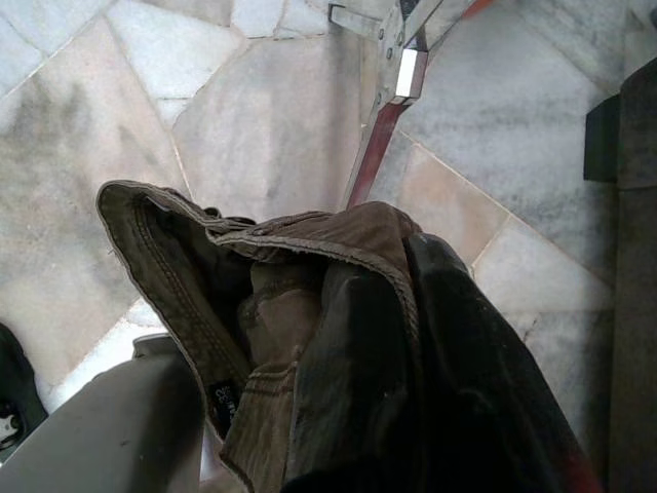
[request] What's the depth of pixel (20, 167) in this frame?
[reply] I'd say 22 inches.
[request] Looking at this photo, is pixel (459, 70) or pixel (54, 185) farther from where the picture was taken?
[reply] Pixel (459, 70) is the more distant one.
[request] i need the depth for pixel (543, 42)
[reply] 27 inches.
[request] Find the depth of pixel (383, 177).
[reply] The camera is 26 inches from pixel (383, 177).
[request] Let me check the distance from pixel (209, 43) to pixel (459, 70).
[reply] It's about 15 inches.
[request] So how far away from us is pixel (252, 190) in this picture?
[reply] Estimated at 24 inches.
